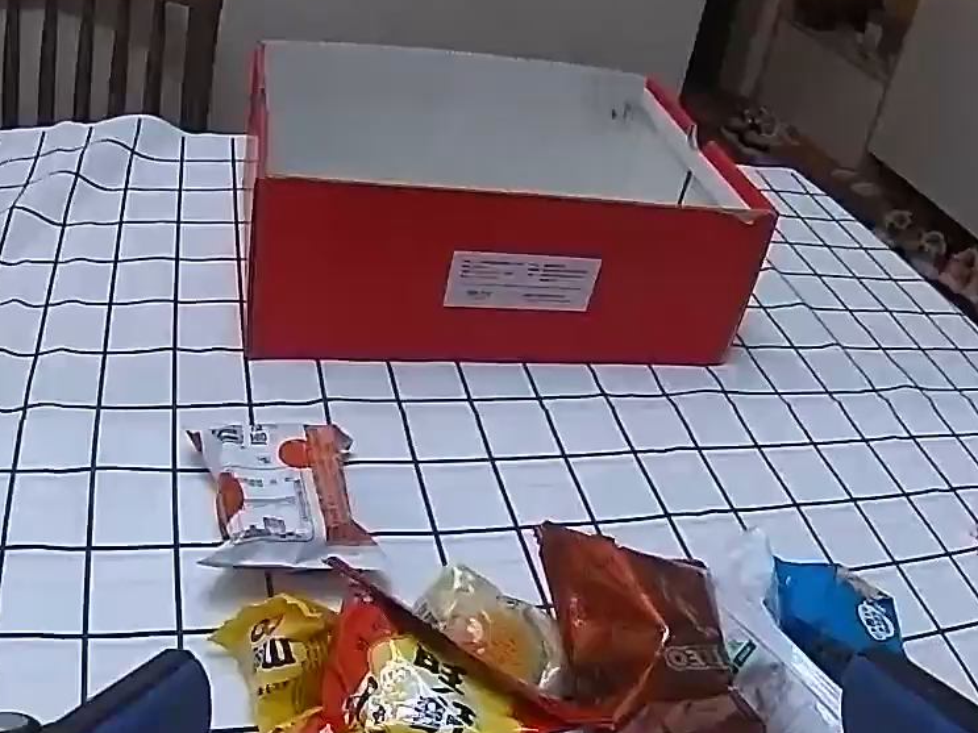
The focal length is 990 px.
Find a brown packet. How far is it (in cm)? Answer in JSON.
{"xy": [632, 653], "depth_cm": 32.4}
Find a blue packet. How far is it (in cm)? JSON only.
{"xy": [836, 607], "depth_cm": 37.4}
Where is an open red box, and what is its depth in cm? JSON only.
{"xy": [500, 258], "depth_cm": 48.9}
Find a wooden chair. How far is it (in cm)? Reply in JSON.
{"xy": [66, 28], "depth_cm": 113.1}
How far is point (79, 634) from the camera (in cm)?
34.5
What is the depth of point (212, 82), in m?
1.155
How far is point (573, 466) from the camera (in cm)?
48.2
